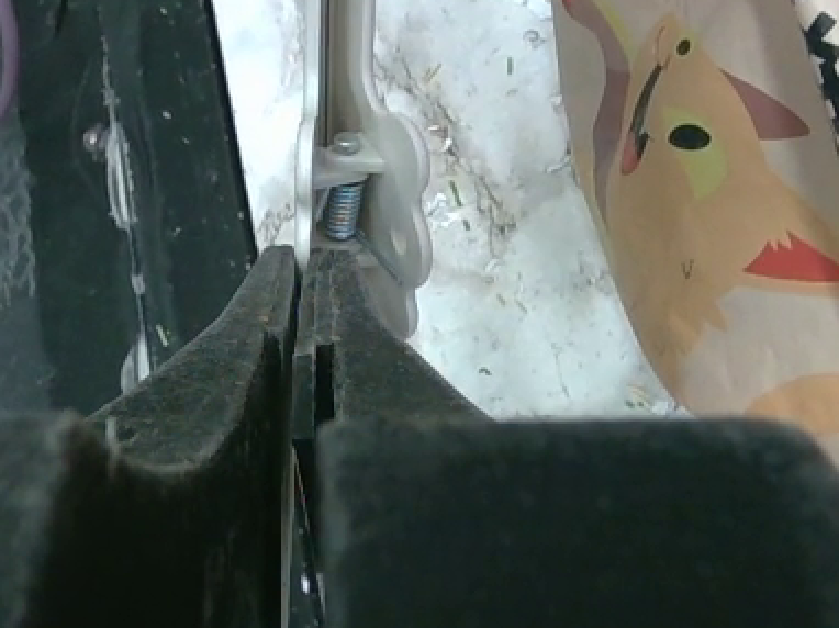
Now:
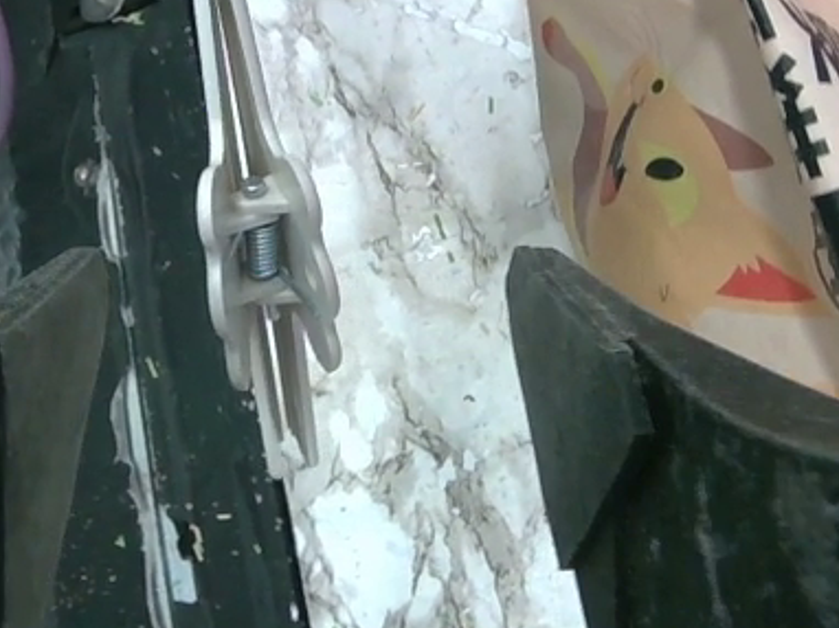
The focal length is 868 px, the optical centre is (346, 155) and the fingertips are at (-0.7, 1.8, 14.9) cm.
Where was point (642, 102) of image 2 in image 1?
[667, 64]
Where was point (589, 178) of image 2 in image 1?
[610, 145]
